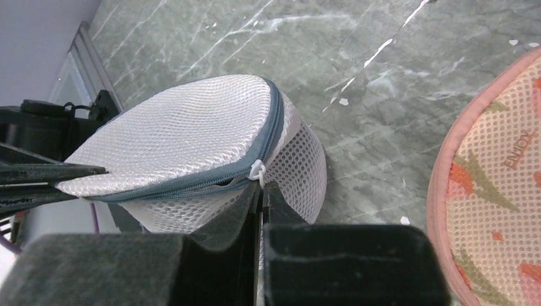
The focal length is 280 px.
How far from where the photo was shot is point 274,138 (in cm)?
15.3

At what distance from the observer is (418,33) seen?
218mm

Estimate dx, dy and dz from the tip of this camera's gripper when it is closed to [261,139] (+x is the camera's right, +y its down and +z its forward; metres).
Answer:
(-0.002, -0.025, 0.000)

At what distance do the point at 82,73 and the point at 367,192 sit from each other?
0.591m

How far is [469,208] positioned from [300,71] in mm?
184

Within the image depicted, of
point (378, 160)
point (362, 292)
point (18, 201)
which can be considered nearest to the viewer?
point (362, 292)

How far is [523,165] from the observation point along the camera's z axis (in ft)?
0.511

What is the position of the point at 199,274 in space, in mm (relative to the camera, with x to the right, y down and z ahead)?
(-11, 18, 41)

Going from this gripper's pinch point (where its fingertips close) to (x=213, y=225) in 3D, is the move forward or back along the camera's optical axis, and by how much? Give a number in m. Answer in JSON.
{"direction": "back", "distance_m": 0.064}

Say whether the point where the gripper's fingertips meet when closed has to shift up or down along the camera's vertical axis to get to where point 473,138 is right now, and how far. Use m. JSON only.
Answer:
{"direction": "up", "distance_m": 0.026}

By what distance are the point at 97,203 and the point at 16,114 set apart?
0.662 ft

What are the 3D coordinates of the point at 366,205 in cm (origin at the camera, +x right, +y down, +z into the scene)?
(7.7, 4.5, 23.3)

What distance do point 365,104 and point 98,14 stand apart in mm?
561

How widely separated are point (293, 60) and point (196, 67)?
0.487ft

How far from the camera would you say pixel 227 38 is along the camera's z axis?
33.4 cm

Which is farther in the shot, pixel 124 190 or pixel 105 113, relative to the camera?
pixel 105 113

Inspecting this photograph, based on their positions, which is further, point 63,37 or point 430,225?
point 63,37

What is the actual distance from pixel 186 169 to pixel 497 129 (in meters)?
0.175

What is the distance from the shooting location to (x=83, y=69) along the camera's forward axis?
0.547 meters

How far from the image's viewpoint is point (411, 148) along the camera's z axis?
216 millimetres

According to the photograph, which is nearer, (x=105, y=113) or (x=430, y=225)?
(x=430, y=225)

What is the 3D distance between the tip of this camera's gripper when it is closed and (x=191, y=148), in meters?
0.047

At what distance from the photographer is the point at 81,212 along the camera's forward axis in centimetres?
50.6

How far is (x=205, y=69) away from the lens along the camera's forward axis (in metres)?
0.353

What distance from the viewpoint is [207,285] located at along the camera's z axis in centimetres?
4.5

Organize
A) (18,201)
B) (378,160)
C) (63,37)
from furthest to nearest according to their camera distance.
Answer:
(63,37) > (378,160) > (18,201)

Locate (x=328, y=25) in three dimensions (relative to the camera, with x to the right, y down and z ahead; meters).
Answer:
(0.051, -0.119, 0.261)
